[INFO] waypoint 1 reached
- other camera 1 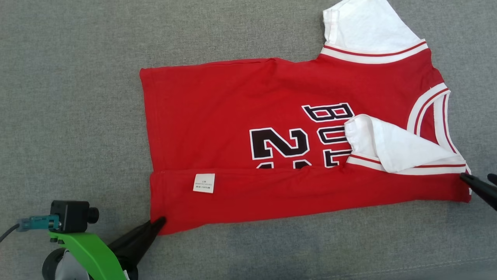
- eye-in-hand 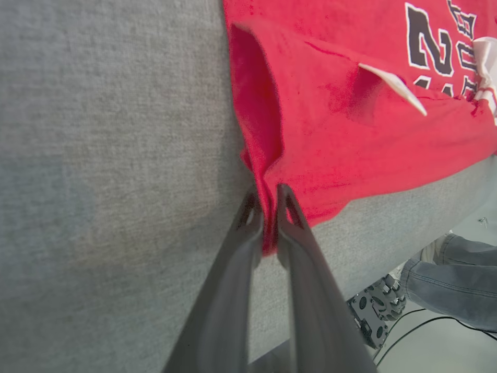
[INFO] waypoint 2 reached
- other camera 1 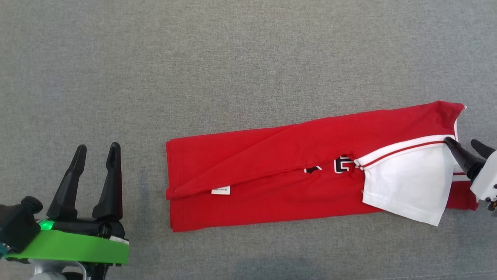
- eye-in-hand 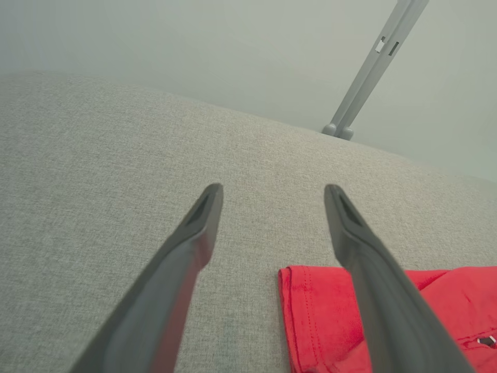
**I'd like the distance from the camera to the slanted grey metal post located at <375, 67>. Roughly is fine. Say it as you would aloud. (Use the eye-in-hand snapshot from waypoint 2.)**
sixty-two centimetres

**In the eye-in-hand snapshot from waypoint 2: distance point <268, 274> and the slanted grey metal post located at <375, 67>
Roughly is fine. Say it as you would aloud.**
sixty-five centimetres

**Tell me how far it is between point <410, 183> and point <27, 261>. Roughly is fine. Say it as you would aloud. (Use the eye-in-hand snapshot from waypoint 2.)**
forty-six centimetres

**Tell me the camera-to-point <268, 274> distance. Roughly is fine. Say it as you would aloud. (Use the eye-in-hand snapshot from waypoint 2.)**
twenty-two centimetres

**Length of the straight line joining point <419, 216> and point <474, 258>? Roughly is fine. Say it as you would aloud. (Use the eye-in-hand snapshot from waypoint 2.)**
eight centimetres

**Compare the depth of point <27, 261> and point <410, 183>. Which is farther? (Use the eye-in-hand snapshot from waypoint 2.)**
point <410, 183>

